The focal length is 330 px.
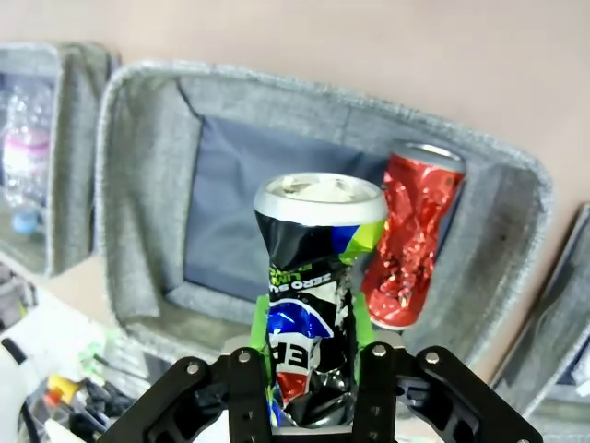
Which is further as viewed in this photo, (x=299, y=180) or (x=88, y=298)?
(x=88, y=298)

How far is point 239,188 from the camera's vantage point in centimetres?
27.0

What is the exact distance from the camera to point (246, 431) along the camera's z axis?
3.03 inches

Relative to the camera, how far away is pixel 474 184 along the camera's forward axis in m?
0.227

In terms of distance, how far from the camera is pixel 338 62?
23.0 cm

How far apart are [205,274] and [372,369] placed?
23.2 cm

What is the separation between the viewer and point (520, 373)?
9.40 inches

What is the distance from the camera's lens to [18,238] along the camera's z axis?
0.301 meters

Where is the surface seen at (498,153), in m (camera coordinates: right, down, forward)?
(0.117, -0.043, 0.164)

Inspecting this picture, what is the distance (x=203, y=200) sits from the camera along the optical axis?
278 mm

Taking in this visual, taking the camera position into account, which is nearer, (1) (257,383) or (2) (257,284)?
(1) (257,383)

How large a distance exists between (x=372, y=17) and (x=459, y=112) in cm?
9.6

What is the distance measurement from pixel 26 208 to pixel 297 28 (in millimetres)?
344

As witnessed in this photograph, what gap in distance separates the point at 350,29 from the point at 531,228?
0.187m

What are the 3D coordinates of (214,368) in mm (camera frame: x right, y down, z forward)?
(-26, 46, 104)

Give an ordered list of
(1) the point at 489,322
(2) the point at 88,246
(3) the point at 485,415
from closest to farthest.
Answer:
(3) the point at 485,415 < (1) the point at 489,322 < (2) the point at 88,246

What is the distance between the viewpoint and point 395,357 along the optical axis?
3.91 inches

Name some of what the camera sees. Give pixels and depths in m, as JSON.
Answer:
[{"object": "crushed dark printed can", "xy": [319, 250], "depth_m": 0.113}]
